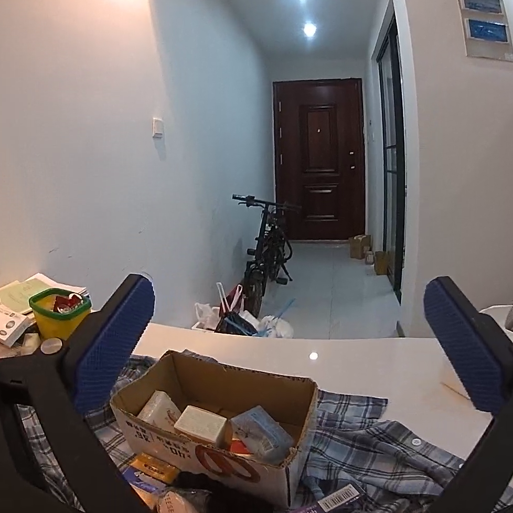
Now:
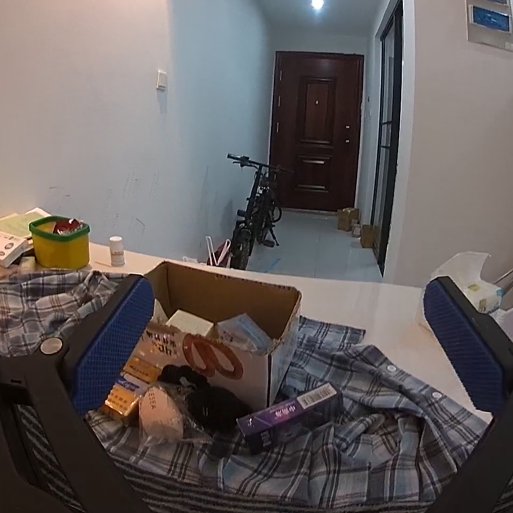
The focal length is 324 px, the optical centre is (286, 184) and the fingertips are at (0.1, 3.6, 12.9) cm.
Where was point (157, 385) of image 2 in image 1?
[174, 491]
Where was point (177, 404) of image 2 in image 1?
[195, 508]
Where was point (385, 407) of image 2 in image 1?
[410, 493]
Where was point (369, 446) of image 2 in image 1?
out of view
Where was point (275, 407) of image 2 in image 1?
[296, 510]
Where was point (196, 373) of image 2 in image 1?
[213, 479]
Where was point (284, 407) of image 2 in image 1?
[305, 511]
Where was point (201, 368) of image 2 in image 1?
[217, 471]
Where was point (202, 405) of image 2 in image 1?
[221, 512]
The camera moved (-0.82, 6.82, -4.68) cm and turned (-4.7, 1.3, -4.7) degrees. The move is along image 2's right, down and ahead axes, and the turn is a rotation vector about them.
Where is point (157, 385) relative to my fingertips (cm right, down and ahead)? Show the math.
In image 1: (174, 491)
Lens distortion: too large to triangulate
Depth by eye ≈ 25.4 cm
Right of the camera ≈ -12.7 cm
Down from the camera ≈ 19.8 cm
From the fingertips = (right, down, depth) - fingertips = (-12.7, 19.8, 25.4) - (0.1, 3.6, 12.9) = (-12.8, 16.2, 12.5) cm
Between the fingers? no
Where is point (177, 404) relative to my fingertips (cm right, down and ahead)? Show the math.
In image 1: (195, 508)
Lens distortion: too large to triangulate
Depth by eye ≈ 23.5 cm
Right of the camera ≈ -10.1 cm
Down from the camera ≈ 20.4 cm
From the fingertips = (right, down, depth) - fingertips = (-10.1, 20.4, 23.5) - (0.1, 3.6, 12.9) = (-10.2, 16.8, 10.6) cm
Between the fingers? no
